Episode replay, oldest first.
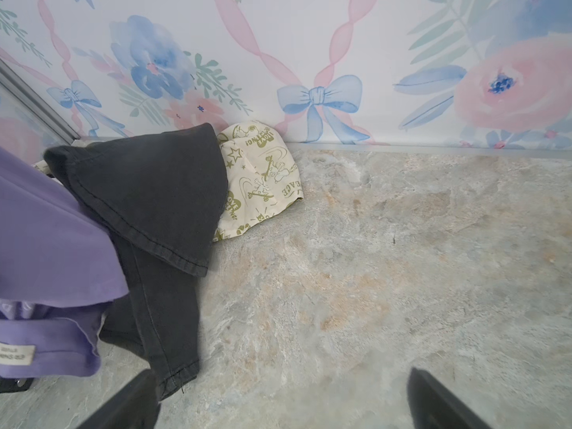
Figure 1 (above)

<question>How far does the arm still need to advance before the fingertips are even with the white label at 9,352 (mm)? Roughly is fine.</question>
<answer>134 mm</answer>
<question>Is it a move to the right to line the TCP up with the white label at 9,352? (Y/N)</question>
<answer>N</answer>
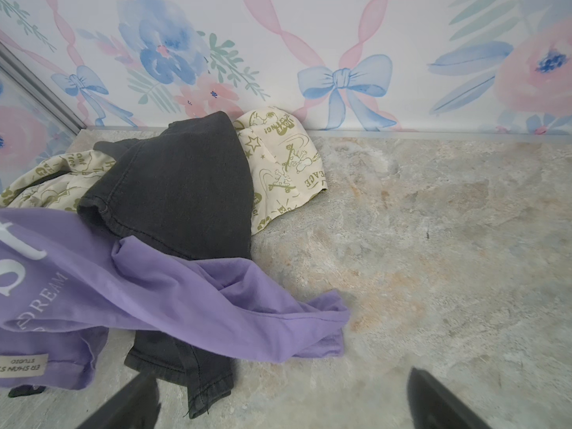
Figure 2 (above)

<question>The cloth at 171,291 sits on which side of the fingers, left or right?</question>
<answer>left</answer>
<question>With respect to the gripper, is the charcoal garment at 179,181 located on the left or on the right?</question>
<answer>left</answer>
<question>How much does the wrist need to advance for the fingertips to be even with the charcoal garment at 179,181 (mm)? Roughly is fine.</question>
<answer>278 mm</answer>
